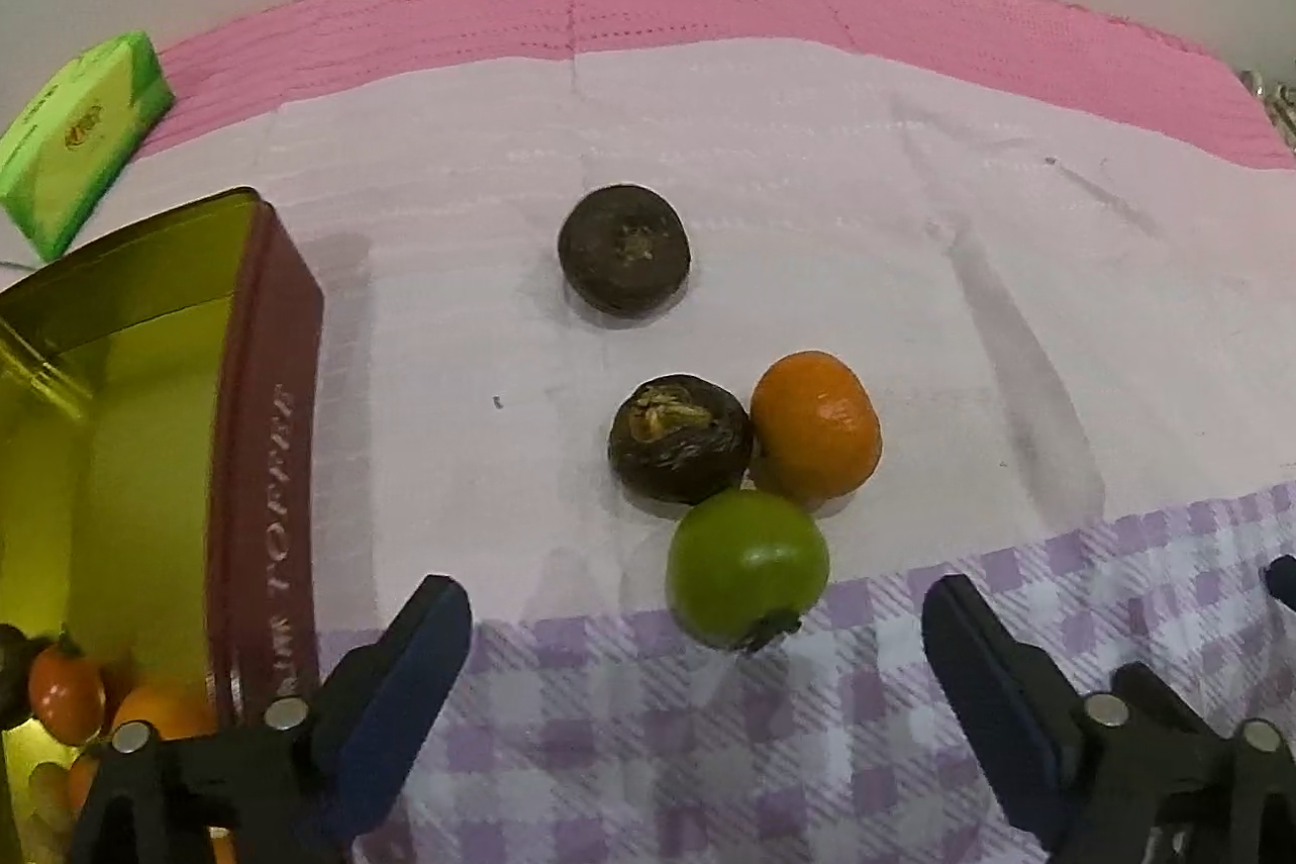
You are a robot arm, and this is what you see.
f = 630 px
Which of the green fruit seen at x=749, y=579 or the dark brown fruit seen at x=680, y=441 has the larger y coordinate if y increases upward in the image?
A) the dark brown fruit B) the green fruit

A

Was the camera aimed too far left to have the gold-lined red tin seen at x=264, y=430 centred?
A) no B) yes

A

